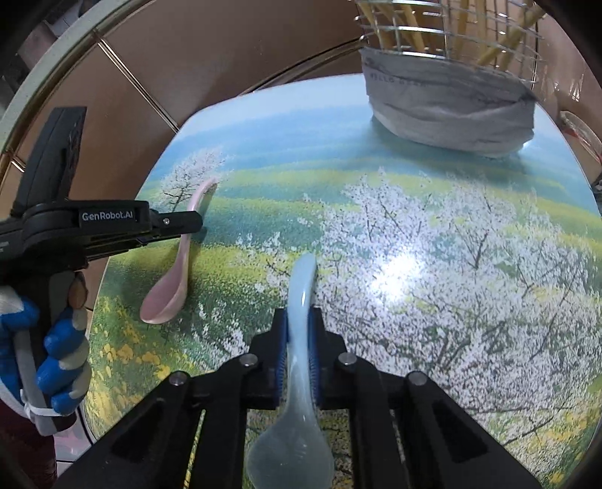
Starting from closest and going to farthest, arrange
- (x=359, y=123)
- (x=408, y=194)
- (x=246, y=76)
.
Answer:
(x=408, y=194) → (x=359, y=123) → (x=246, y=76)

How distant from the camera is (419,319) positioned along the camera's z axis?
0.11m

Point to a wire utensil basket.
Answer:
(447,49)

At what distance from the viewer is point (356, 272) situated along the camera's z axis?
13.5 centimetres

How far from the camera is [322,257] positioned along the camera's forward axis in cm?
14.6

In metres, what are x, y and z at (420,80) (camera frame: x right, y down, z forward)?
(0.078, -0.111, 0.101)

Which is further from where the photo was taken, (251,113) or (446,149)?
(251,113)

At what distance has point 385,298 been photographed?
0.12m

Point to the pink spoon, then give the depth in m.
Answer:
(177, 271), 0.173 m

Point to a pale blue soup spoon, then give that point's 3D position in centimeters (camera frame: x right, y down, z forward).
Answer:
(298,301), at (0.0, 2.7, 12.8)

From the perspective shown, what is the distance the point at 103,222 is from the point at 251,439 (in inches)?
5.99

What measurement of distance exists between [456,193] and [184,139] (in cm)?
36.5

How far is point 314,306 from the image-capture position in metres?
0.13

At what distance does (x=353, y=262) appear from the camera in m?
0.14

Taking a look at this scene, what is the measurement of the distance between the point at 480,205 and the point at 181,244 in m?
0.23

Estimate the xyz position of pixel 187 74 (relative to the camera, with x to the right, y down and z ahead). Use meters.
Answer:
(-0.201, -0.325, 0.288)

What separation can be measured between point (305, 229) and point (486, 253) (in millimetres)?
124

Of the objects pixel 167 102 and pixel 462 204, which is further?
pixel 167 102

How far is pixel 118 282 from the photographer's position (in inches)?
8.63

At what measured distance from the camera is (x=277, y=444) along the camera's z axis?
3.46 inches
